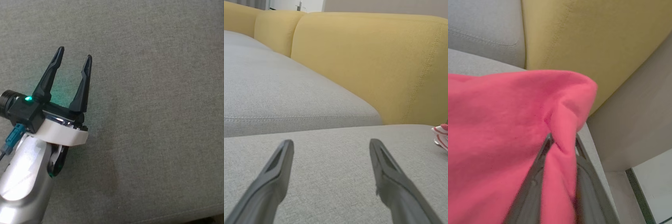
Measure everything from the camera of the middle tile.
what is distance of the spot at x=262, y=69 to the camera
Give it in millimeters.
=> It's about 694 mm away.
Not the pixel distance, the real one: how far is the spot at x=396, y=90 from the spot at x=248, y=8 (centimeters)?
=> That's roughly 232.5 cm.
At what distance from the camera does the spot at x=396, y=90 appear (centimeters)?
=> 69.3 cm.
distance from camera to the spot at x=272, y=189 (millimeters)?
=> Around 72 mm.
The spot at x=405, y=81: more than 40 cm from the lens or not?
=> Yes.
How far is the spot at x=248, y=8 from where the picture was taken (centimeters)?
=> Roughly 230.8 cm.
